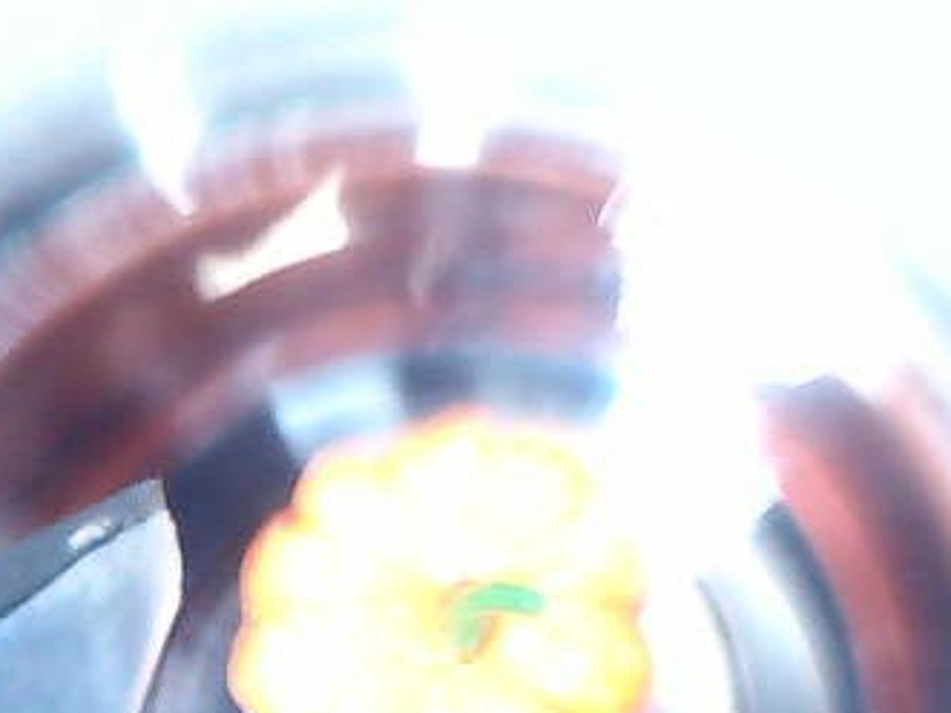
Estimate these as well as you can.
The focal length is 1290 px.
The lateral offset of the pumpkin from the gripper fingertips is 36 mm left.
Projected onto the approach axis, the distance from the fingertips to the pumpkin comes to 86 mm.
